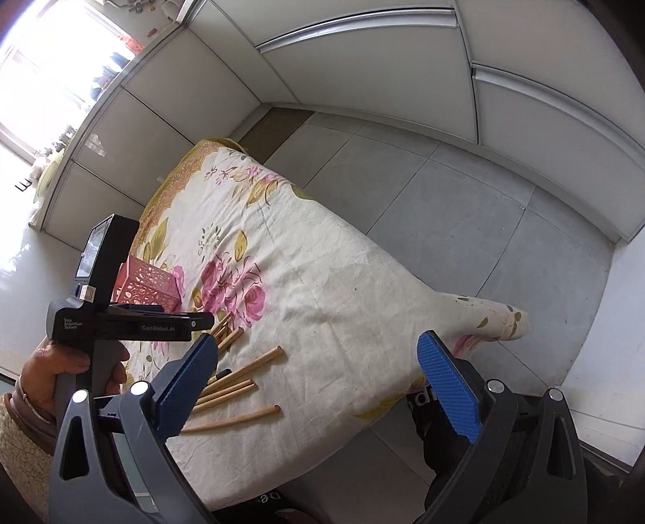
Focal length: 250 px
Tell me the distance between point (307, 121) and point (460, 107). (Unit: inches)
28.6 inches
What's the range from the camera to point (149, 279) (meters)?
0.319 meters
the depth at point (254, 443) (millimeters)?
196 millimeters
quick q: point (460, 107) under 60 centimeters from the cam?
Yep
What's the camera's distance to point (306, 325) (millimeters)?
220 millimeters
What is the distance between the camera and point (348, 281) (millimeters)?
213 millimeters
